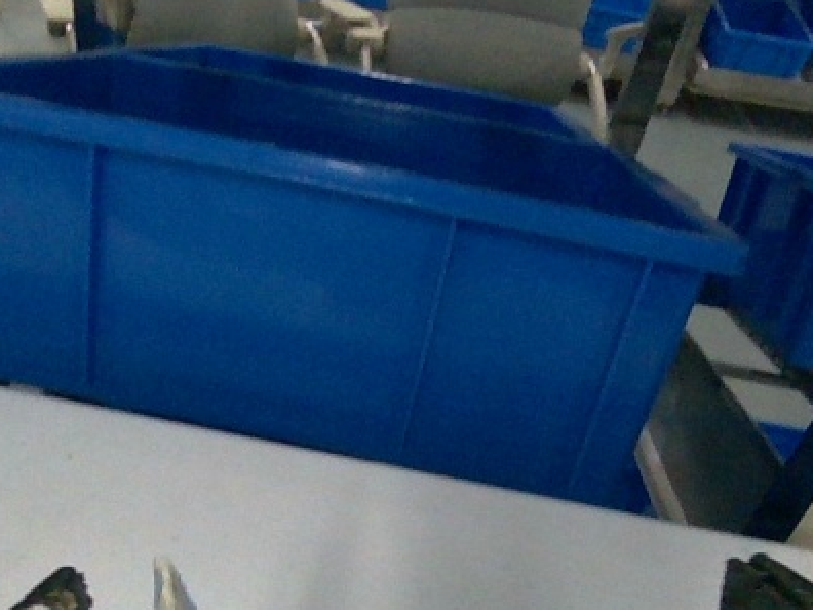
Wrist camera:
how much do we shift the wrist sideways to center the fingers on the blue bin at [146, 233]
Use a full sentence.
Measured sideways from the fingers, the position of the blue bin at [146, 233] is 11.0 centimeters to the left.

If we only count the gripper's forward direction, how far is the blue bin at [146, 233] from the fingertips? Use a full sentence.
The forward offset of the blue bin at [146, 233] from the gripper's fingertips along the gripper's axis is 34.9 centimeters.

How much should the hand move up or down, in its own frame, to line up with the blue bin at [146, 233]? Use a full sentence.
The up/down offset of the blue bin at [146, 233] from the tool axis, in the end effector's frame, is 7.3 centimeters down.

